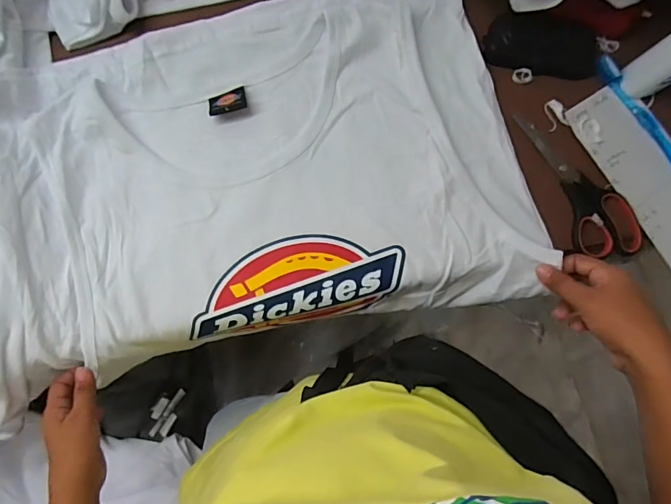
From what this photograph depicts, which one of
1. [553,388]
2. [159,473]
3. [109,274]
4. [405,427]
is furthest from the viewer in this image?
[553,388]

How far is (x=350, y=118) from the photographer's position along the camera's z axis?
1.532 ft

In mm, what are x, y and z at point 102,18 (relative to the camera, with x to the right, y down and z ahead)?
(-242, -242, 441)

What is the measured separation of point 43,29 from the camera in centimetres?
45.7

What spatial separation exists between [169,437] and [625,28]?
2.570 feet

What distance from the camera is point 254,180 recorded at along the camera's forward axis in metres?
0.451

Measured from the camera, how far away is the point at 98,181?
0.448 meters

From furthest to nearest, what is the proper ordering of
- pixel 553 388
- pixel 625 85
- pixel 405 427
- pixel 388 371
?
pixel 553 388 > pixel 625 85 > pixel 388 371 > pixel 405 427

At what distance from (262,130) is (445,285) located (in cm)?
25.3

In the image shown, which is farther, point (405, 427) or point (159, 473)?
point (159, 473)

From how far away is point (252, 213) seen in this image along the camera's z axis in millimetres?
450

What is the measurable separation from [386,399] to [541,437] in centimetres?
13.8

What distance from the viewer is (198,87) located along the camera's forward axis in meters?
0.464

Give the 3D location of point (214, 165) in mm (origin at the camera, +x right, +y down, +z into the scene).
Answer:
(-127, -90, 448)

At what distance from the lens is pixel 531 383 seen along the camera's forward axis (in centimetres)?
131.8

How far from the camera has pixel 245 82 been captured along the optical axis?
0.464 meters

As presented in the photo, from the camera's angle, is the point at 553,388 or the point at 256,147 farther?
the point at 553,388

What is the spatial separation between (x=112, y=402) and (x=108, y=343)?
0.349m

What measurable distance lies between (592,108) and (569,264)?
17.1 cm

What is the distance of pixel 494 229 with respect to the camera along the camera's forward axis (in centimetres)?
46.2

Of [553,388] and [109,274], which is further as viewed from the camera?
[553,388]

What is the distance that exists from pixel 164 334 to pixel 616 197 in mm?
490

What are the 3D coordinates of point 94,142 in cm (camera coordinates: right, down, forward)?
(-25.7, -11.7, 44.9)
